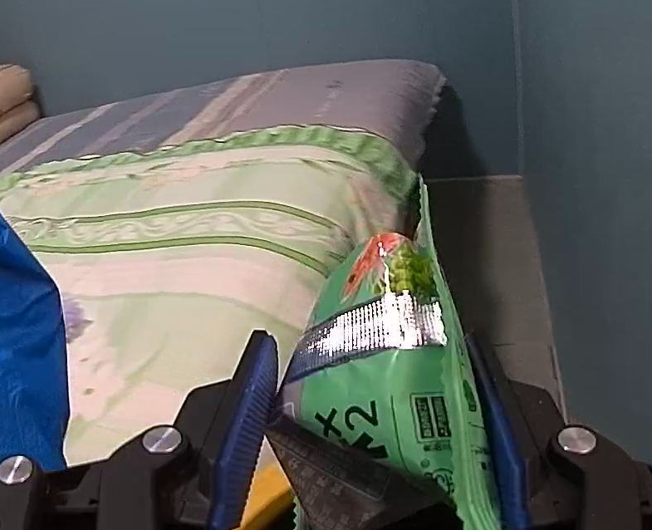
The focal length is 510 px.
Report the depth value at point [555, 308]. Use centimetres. 104.3 cm
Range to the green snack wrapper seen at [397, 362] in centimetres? 9.3 cm
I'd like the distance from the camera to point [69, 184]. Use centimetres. 95.9 cm
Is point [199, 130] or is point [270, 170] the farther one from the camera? Point [199, 130]
